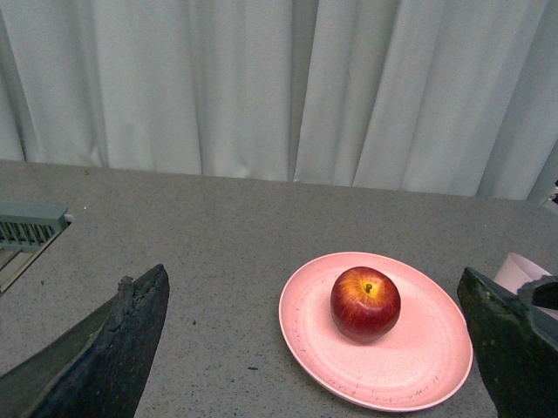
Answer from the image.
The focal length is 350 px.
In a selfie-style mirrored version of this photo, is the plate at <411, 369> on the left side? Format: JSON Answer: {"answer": "yes"}
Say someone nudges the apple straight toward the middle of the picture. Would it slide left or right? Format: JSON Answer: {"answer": "left"}
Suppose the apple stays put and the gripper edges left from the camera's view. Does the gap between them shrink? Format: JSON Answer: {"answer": "no"}
